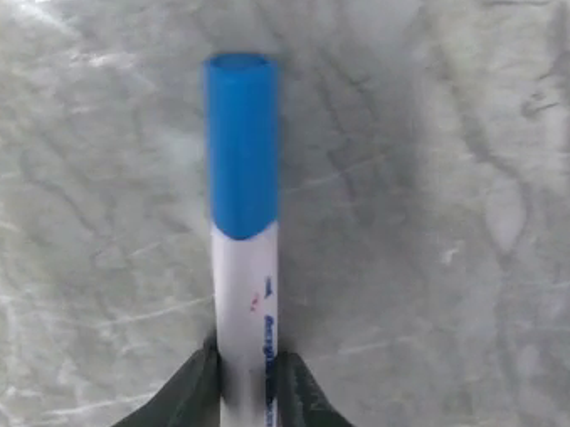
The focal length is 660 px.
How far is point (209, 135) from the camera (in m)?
0.114
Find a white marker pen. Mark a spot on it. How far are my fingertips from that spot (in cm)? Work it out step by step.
Where the fingertips would meet: pixel (249, 365), depth ~ 14.9 cm
White marker pen: pixel (241, 79), depth ~ 10.5 cm
Ahead = object depth - fingertip depth = 10.5 - 14.9 = -4.4 cm
Right of the fingertips ~ 0.0 cm
Down from the fingertips ~ -5.1 cm
Distance = sqrt(ahead**2 + right**2 + down**2) = sqrt((-4.4)**2 + 0.0**2 + (-5.1)**2) = 6.7 cm
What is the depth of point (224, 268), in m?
0.127
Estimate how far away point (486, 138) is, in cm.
12.0
